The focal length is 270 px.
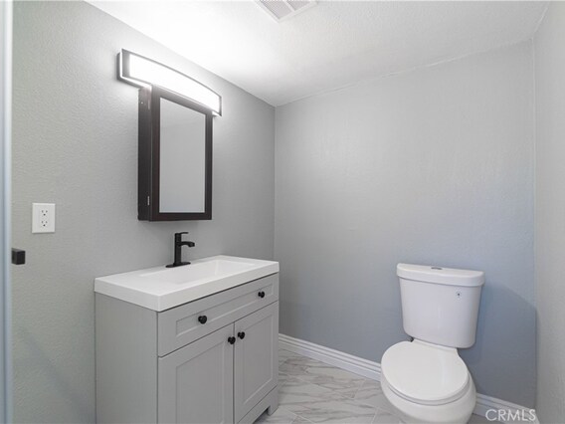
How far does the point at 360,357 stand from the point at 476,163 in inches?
61.5

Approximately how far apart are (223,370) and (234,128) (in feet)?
5.22

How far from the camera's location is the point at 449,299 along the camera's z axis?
4.84ft

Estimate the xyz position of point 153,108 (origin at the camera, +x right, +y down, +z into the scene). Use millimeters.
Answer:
(-678, -545, 1465)

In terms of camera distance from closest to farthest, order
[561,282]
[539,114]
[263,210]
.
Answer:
[561,282] < [539,114] < [263,210]

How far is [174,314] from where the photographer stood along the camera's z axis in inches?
43.0

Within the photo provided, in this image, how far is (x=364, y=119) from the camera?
1.99 metres

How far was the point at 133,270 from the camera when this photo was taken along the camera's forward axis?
4.86 feet

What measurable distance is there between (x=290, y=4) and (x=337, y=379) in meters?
2.32

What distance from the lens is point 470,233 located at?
1589 mm

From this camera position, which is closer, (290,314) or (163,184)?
(163,184)

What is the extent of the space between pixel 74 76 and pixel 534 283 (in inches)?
100

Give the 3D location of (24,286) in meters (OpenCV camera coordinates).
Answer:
(-1.03, 0.30, 1.13)

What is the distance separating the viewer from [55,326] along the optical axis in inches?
47.5

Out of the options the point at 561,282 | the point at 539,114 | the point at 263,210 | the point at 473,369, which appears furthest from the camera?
the point at 263,210

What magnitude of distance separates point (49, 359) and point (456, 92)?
254cm

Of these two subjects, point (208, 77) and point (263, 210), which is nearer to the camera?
point (208, 77)

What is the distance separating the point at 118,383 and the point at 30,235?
0.72 m

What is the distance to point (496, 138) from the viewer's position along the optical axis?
4.98ft

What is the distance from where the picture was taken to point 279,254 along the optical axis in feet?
8.03

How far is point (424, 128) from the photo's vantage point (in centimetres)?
175

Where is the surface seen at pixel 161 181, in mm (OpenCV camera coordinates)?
(-660, -166, 1518)

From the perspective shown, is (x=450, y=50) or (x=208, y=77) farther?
(x=208, y=77)
